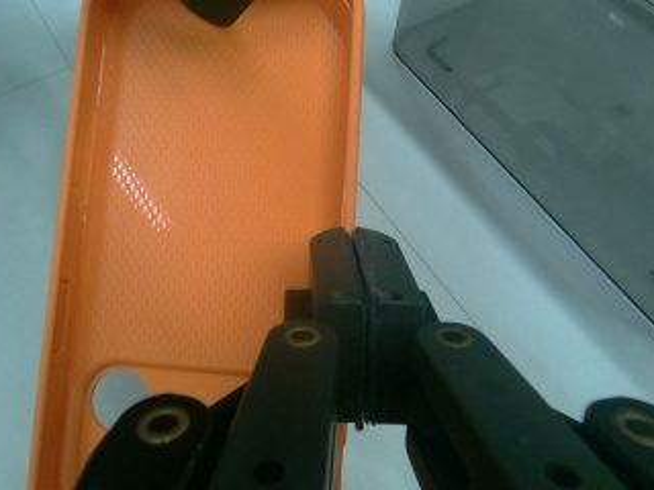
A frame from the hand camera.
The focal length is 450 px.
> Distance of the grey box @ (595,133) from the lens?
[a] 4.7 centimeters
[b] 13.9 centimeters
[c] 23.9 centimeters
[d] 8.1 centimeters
[c] 23.9 centimeters
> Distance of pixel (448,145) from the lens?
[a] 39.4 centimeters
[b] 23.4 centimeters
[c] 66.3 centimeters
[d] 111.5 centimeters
[b] 23.4 centimeters
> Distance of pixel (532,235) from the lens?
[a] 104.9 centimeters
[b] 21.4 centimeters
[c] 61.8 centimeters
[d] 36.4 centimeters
[b] 21.4 centimeters
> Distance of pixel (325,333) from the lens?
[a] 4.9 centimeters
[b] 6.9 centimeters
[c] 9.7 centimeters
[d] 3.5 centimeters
[b] 6.9 centimeters
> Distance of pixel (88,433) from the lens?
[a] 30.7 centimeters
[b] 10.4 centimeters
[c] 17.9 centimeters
[b] 10.4 centimeters
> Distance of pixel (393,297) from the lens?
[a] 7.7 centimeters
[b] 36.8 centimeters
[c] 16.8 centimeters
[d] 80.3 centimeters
[a] 7.7 centimeters
